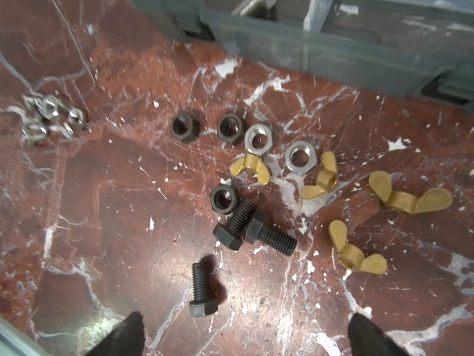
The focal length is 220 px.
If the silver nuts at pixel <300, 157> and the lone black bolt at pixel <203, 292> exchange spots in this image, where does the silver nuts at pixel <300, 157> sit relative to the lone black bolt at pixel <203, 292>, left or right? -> left
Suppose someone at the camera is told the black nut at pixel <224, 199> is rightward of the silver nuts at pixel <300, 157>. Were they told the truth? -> no
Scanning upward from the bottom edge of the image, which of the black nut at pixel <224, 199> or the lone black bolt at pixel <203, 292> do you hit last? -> the black nut
